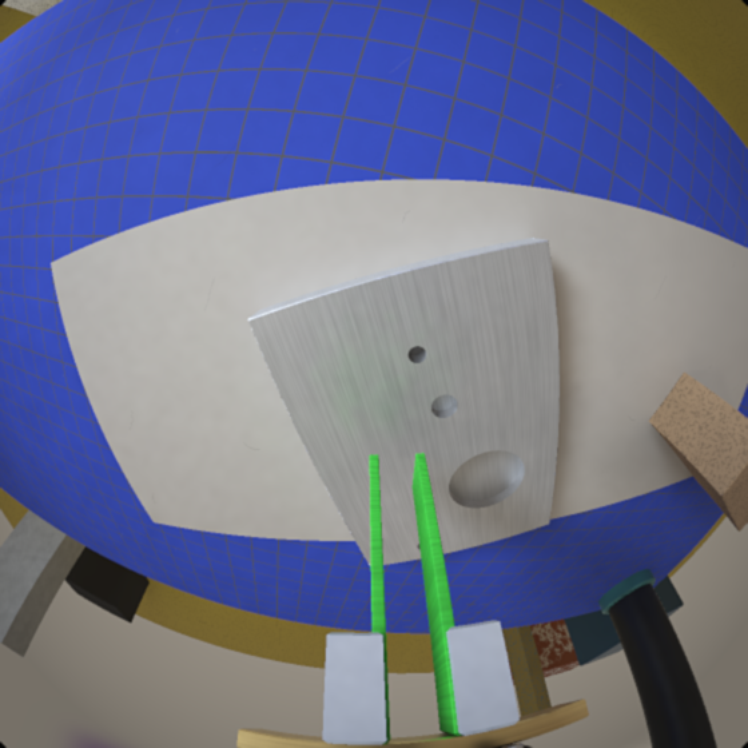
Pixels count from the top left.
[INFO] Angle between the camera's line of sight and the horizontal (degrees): 65
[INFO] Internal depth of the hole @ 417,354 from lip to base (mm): 10
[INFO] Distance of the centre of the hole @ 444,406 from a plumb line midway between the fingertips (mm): 28
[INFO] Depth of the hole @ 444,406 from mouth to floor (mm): 6
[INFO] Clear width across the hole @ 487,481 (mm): 43
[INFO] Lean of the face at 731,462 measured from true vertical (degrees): 0
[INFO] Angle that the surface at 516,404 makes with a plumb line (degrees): 90
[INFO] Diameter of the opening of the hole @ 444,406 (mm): 12
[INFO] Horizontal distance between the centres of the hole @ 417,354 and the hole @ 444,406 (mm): 28
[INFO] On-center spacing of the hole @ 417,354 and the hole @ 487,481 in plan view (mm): 84
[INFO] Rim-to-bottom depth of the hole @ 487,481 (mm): 6
